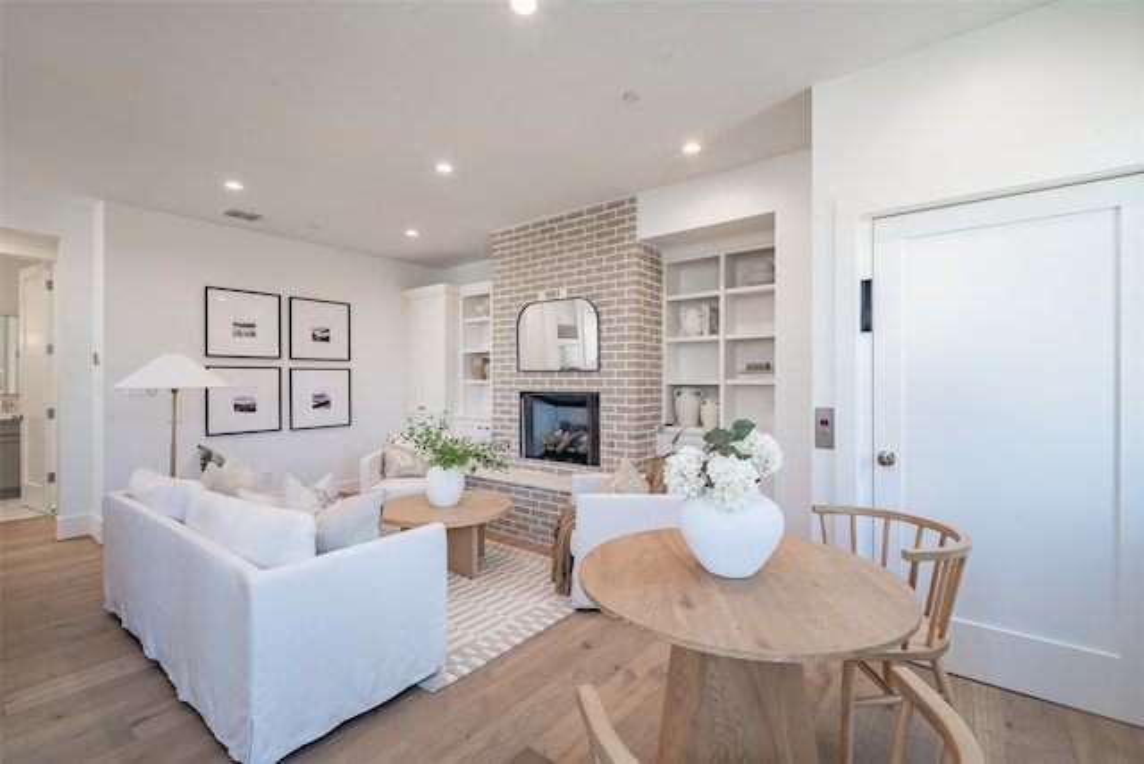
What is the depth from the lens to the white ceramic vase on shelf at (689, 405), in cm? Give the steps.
Opposite edges: (686, 387), (686, 427)
Physical size across the line of sight ≈ 31.8 cm
Apparent size = 427 - 387 = 40 px
Focal length ≈ 520 px
Distance = focal length × physical size / apparent size = 520 × 31.8 / 40 = 413.4 cm
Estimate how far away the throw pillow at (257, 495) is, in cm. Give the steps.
Opposite edges: (237, 493), (283, 500)
Physical size across the line of sight ≈ 21.7 cm
Apparent size = √((283 - 237)² + (500 - 493)²) = 47 px
Distance = focal length × physical size / apparent size = 520 × 21.7 / 47 = 240.1 cm
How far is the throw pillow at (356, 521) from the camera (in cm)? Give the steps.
Opposite edges: (317, 553), (385, 491)
Physical size across the line of sight ≈ 35.8 cm
Apparent size = √((385 - 317)² + (553 - 491)²) = 92 px
Distance = focal length × physical size / apparent size = 520 × 35.8 / 92 = 202.3 cm
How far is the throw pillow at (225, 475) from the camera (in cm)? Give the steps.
Opposite edges: (202, 472), (257, 486)
Physical size across the line of sight ≈ 29.3 cm
Apparent size = √((257 - 202)² + (486 - 472)²) = 57 px
Distance = focal length × physical size / apparent size = 520 × 29.3 / 57 = 267.3 cm
